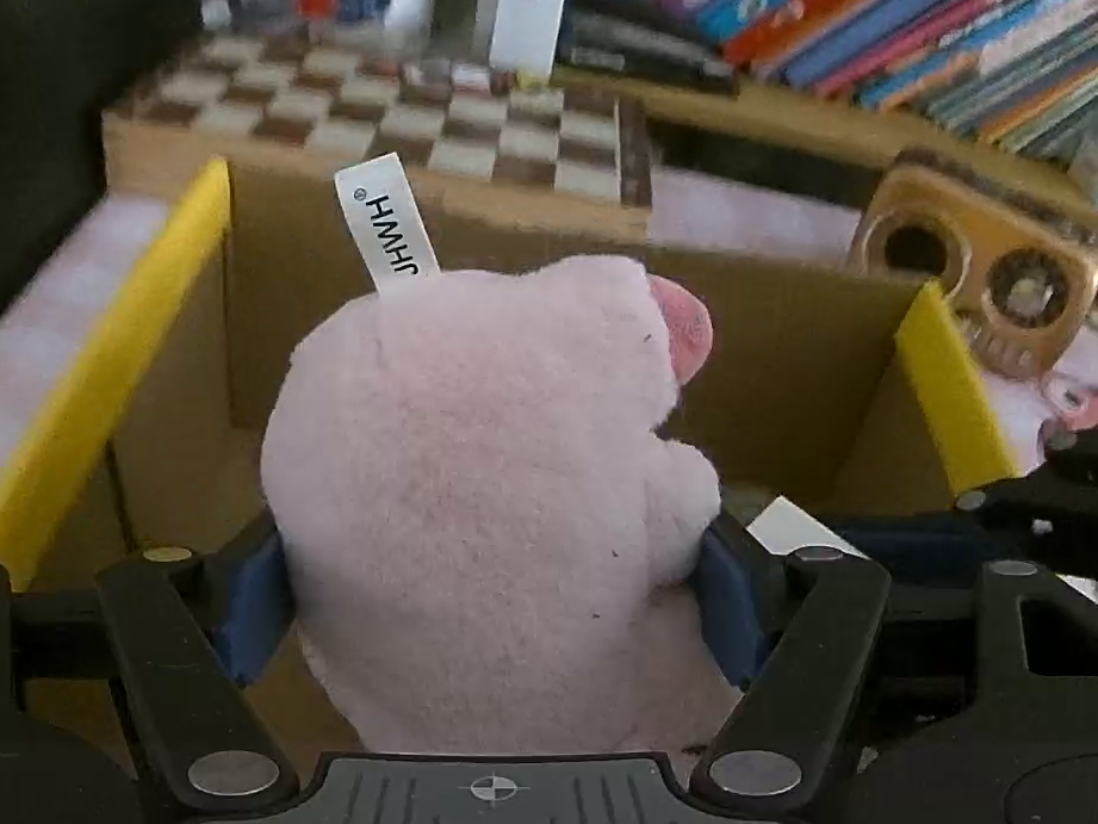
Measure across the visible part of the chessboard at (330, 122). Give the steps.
Physical size ≈ 29.0 cm
Endpoints: (113, 106), (647, 146)
Size in the image = √((647 − 113)² + (146 − 106)²) = 535 px
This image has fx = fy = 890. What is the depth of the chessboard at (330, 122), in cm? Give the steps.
Distance from the camera = focal length × physical size ÷ size in the image = 890 × 29.0 ÷ 535 = 48.2 cm
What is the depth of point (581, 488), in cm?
11.4
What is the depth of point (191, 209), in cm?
24.2
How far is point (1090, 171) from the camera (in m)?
0.587
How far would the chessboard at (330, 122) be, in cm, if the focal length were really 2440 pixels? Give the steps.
Distance from the camera = focal length × physical size ÷ size in the image = 2440 × 29.0 ÷ 535 = 132.3 cm
